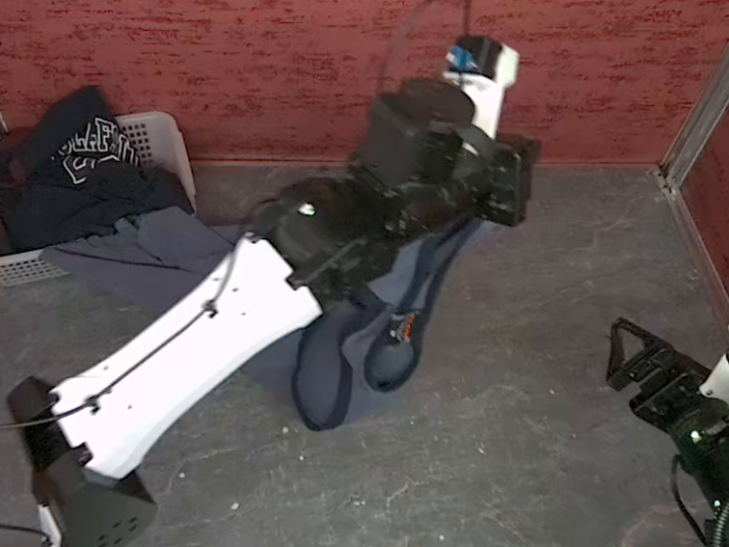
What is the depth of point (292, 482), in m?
0.880
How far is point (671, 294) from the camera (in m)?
1.079
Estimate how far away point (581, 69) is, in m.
1.107
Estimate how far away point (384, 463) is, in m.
0.899
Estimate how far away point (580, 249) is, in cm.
113.0
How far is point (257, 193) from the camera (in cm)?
120.3
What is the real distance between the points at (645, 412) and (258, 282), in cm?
41.6
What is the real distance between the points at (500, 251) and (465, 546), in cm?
47.3
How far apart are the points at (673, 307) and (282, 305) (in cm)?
83.1
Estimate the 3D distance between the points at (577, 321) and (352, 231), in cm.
70.0
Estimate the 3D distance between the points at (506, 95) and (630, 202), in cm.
75.0
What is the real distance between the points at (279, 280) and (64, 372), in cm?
63.0
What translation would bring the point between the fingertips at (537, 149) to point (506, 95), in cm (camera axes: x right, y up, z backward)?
-5.2, 3.3, 8.3
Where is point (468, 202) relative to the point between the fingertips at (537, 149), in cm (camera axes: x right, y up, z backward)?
-8.5, -5.3, 9.4
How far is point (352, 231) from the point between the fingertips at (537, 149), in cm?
26.1
